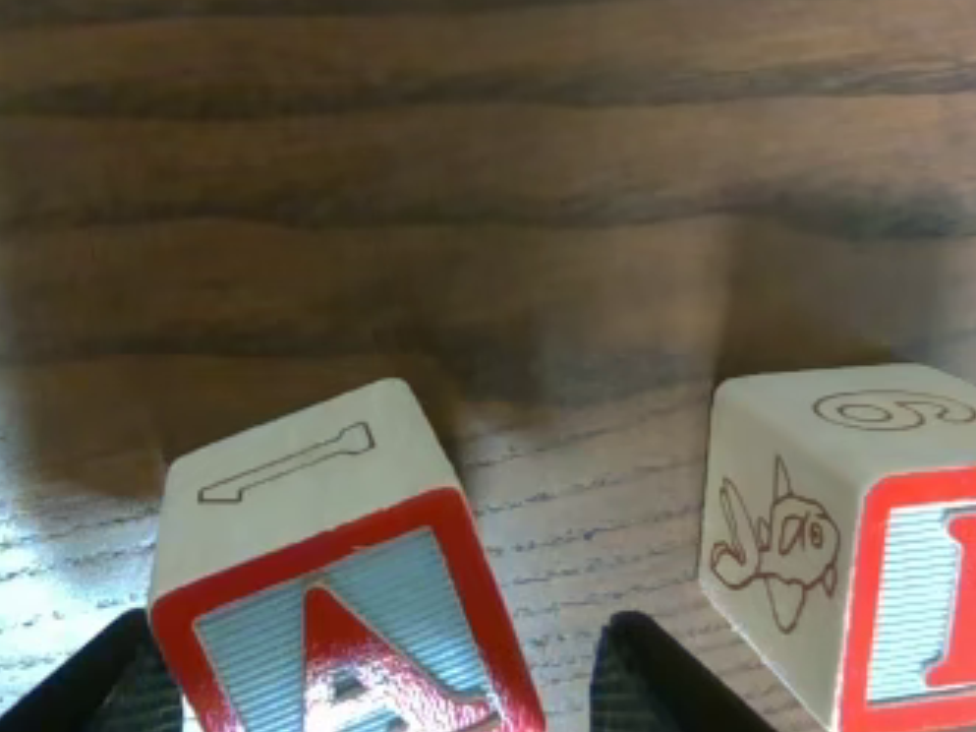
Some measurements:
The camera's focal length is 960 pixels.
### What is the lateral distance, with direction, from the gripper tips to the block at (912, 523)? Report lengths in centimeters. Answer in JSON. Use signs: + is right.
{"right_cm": 5.2}

